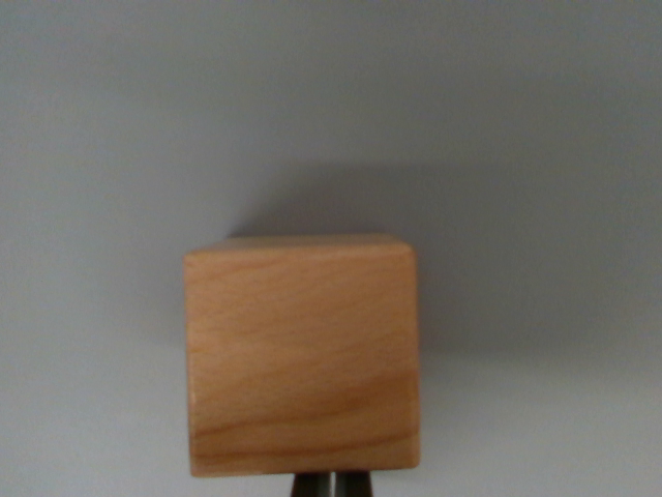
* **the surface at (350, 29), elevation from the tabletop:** 0 centimetres
